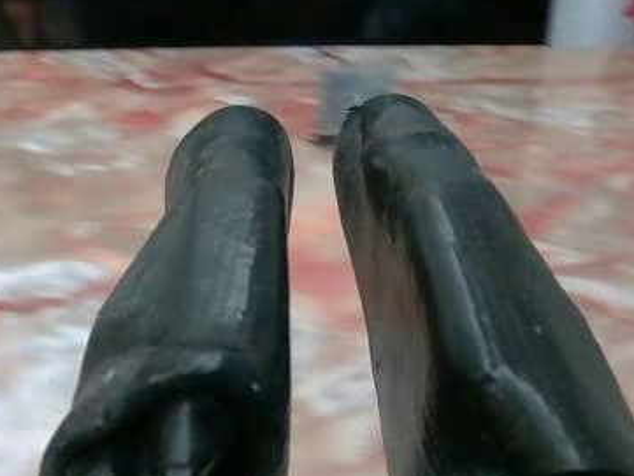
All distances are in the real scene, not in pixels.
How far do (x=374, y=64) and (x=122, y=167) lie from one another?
376 mm

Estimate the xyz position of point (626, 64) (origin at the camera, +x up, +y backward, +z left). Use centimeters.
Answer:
(19.9, -81.8, -35.2)

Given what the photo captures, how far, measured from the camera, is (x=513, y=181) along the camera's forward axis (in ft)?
1.63

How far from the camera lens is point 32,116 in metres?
0.64

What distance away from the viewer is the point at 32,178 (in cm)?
51.0

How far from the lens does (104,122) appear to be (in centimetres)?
62.3

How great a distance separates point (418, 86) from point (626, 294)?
1.312ft

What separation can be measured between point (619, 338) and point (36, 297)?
0.29m

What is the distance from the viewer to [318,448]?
276mm

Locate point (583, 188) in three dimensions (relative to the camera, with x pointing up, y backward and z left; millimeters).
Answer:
(33, -489, -181)

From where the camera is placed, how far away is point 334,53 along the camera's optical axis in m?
0.84

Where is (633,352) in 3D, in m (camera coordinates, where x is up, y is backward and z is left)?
(-0.052, -0.330, -0.144)

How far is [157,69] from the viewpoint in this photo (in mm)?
793

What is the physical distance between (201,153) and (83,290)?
0.31 m

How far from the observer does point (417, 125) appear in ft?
0.29

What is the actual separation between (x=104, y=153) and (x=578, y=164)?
1.176 feet

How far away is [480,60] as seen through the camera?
825 millimetres
